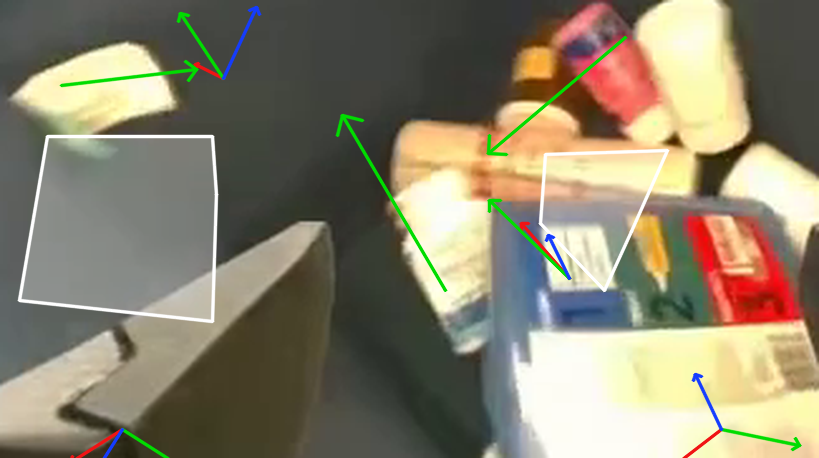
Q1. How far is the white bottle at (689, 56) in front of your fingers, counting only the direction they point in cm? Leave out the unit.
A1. 25.6

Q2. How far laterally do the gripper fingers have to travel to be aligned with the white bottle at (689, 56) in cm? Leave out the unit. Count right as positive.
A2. +6.8

